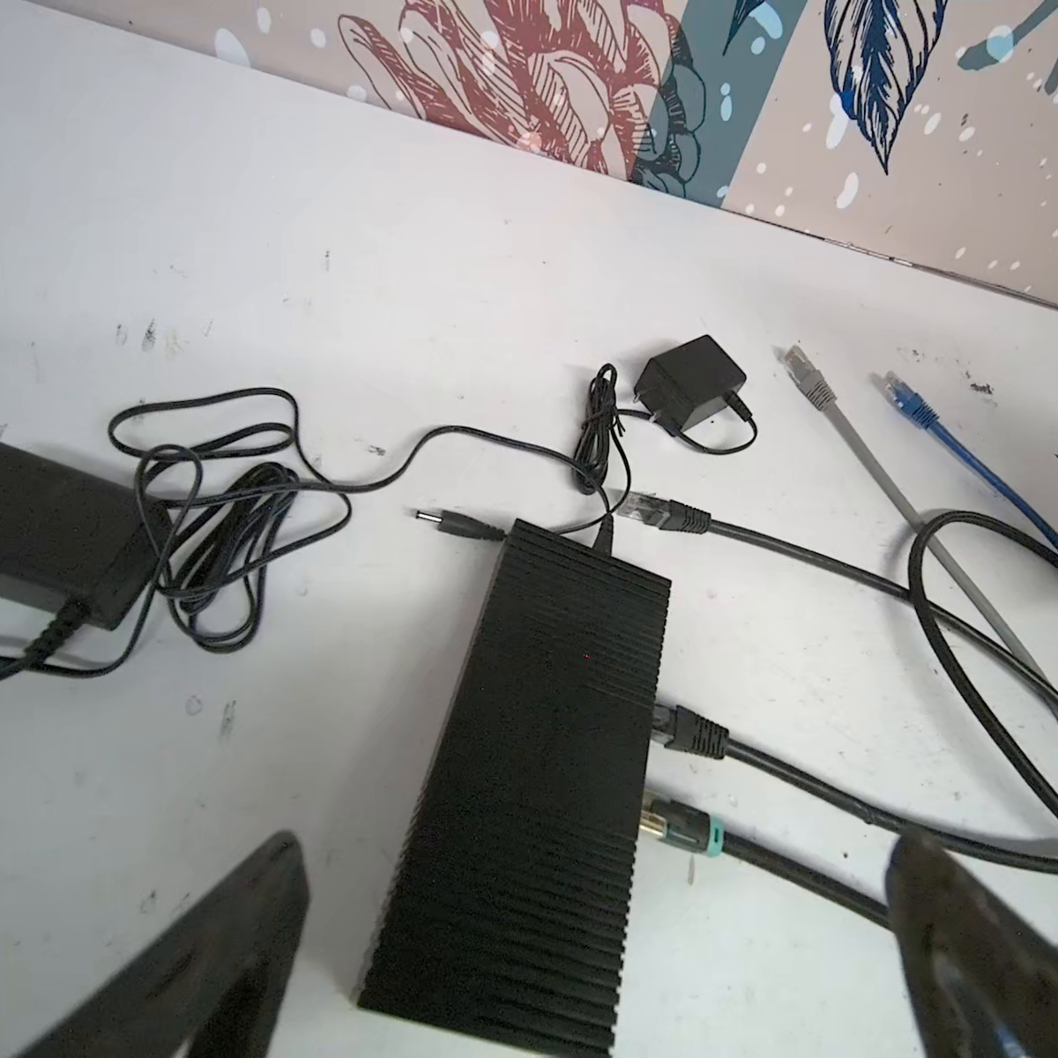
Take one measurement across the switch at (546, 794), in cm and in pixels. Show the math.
Physical span ≈ 6.5 cm
Edge pixels: (432, 761), (638, 821)
Span in the image = √((638 - 432)² + (821 - 761)²) = 215 px
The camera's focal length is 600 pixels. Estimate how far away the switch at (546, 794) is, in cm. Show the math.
Depth = focal length · physical span / span in the image = 600 · 6.5 / 215 = 18.1 cm
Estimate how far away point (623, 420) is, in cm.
31.0
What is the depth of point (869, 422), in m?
0.391
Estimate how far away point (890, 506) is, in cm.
35.3
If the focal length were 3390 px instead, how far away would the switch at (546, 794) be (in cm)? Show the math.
Depth = focal length · physical span / span in the image = 3390 · 6.5 / 215 = 102.5 cm
